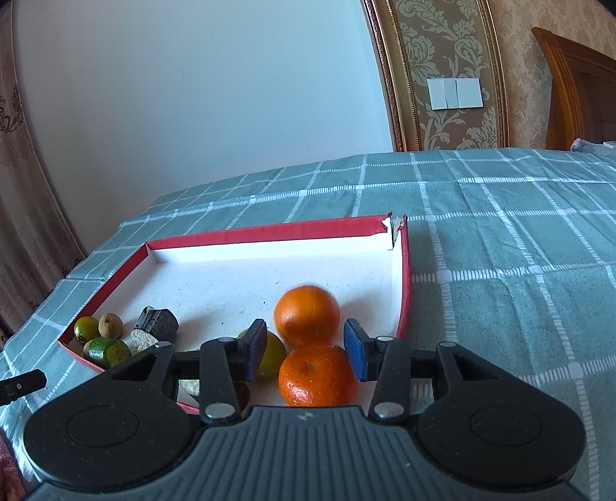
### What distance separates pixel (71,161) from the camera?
77.0 centimeters.

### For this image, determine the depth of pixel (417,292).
21.6 centimeters.

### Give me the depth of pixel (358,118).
74.2 centimeters.

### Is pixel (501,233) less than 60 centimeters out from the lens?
Yes.

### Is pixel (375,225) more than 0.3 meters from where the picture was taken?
No.

